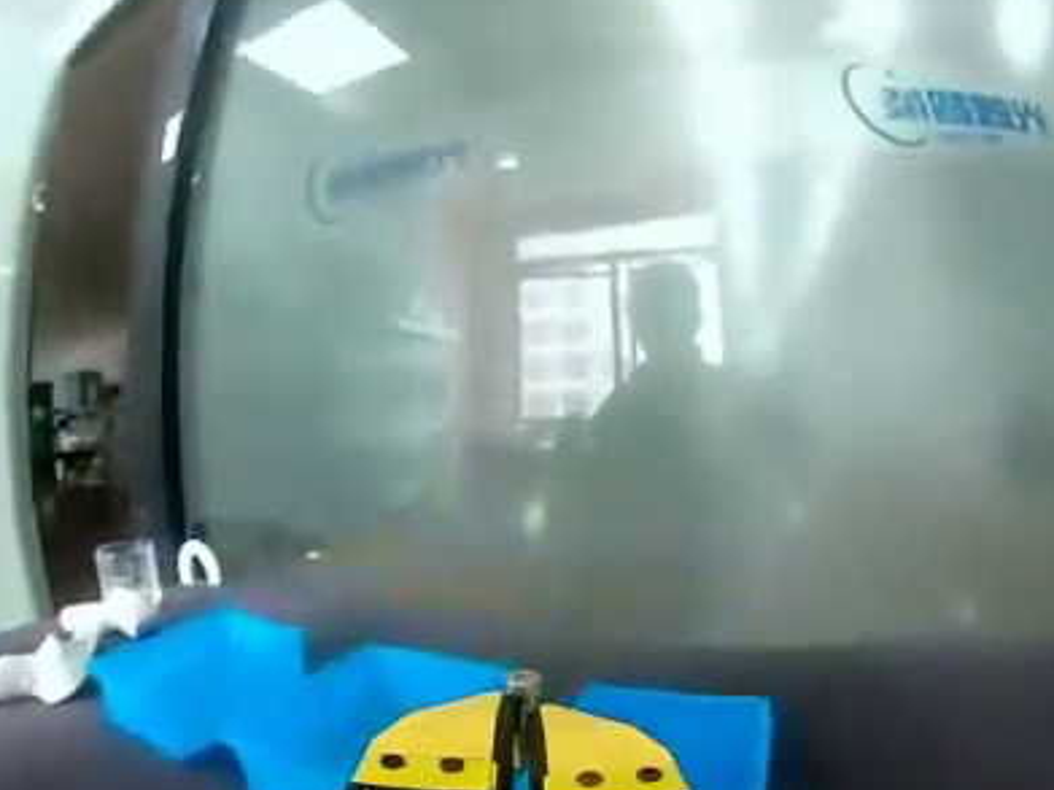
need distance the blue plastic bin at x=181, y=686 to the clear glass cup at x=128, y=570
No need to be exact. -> 10 inches
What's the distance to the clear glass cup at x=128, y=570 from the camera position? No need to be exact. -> 22 inches
